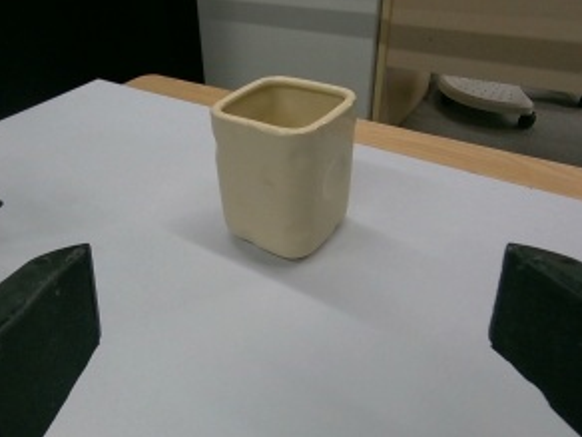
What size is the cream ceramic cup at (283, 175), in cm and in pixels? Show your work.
Real size ≈ 13.3 cm
Endpoints: (283, 78), (283, 256)
Size in the image = 256 - 78 = 178 px
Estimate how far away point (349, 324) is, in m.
0.275
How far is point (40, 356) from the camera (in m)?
0.069
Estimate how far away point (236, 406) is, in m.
0.237
